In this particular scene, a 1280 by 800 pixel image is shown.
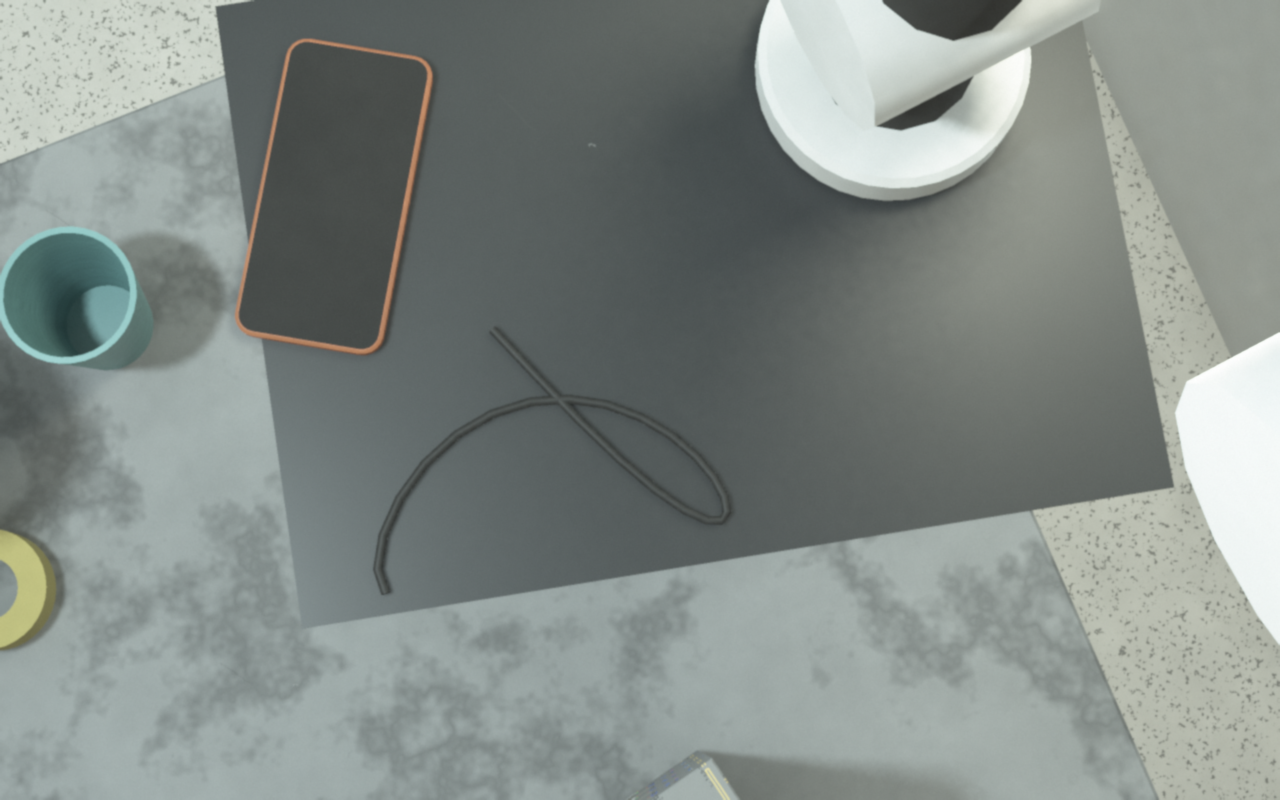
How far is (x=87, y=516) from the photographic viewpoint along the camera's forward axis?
1.106 meters

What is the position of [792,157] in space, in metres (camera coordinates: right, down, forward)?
(0.078, -0.125, 1.127)

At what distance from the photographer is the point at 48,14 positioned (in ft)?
6.046

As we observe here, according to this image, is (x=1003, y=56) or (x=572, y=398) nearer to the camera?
(x=1003, y=56)

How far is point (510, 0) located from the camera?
45.08 inches

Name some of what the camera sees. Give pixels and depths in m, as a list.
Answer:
- cup (74, 301): 1.117 m

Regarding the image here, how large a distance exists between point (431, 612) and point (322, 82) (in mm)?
278

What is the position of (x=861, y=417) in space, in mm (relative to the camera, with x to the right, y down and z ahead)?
(113, 9, 1115)

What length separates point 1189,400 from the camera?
1.877 ft

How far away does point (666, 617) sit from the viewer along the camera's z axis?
3.610 ft

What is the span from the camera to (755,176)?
113.2cm

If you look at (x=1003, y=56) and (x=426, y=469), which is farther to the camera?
(x=426, y=469)

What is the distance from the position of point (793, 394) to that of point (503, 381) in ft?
0.485

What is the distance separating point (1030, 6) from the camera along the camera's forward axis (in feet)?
3.109

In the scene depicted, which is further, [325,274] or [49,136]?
[49,136]

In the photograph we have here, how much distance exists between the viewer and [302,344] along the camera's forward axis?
1.113 meters

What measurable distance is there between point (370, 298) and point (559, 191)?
4.40 inches

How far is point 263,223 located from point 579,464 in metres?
0.203
